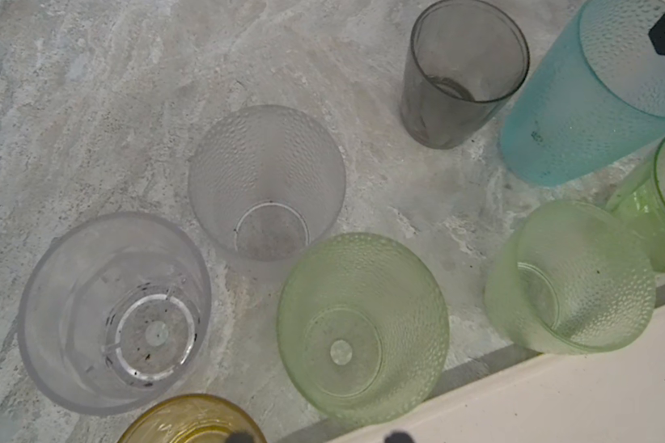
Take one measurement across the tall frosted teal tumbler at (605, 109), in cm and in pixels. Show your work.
True span ≈ 7.3 cm
Opposite edges: (554, 42), (636, 150)
Span in the image = √((636 − 554)² + (150 − 42)²) = 136 px
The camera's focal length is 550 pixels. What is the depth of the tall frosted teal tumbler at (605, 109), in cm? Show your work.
Depth = focal length × true span / span in the image = 550 × 7.3 / 136 = 29.5 cm
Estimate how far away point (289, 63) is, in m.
0.415
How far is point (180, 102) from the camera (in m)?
0.394
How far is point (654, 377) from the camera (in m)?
0.334
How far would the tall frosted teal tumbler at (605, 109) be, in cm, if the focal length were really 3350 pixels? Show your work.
Depth = focal length × true span / span in the image = 3350 × 7.3 / 136 = 179.8 cm
